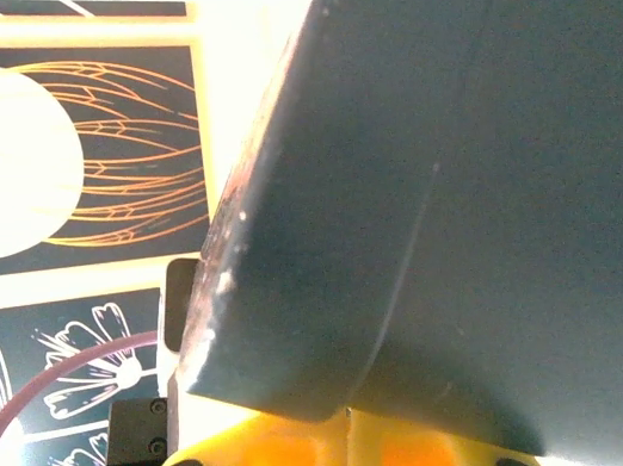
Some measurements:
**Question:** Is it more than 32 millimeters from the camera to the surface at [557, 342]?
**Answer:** yes

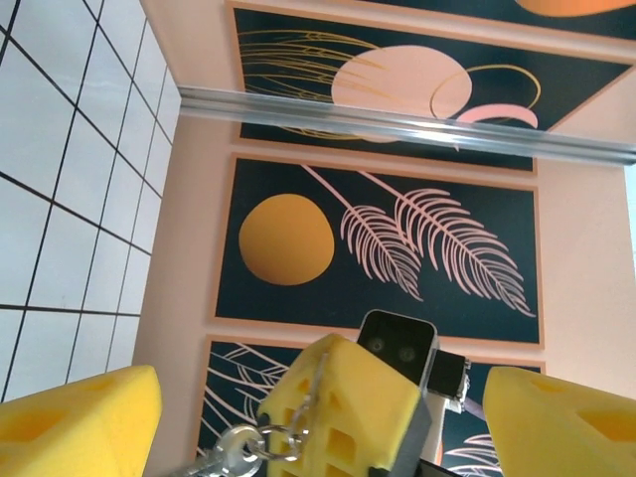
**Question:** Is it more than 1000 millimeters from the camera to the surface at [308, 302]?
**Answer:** no

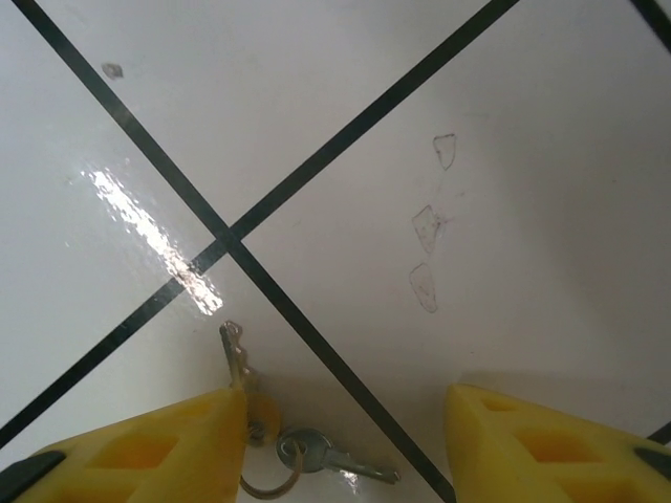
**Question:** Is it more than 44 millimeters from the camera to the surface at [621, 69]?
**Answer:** yes

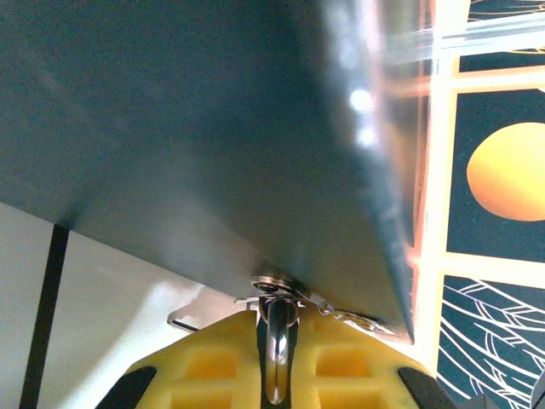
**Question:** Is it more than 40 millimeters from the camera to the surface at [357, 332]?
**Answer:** yes

